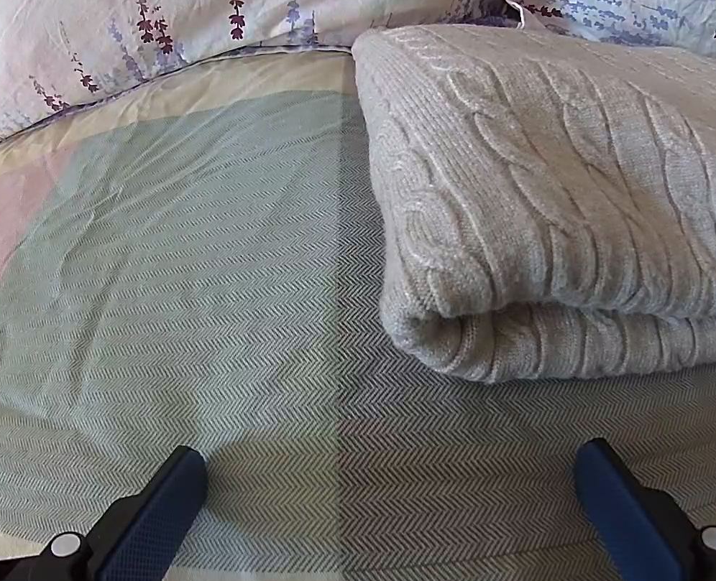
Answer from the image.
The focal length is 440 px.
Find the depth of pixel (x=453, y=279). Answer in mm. Maybe 90 millimetres.
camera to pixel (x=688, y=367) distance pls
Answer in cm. It's about 11.0 centimetres away.
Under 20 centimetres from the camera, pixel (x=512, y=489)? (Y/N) Y
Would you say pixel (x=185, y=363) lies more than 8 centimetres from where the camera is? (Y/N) Y
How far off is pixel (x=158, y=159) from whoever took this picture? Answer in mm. Around 203 millimetres.
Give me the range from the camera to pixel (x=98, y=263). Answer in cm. Close to 16.3 centimetres.
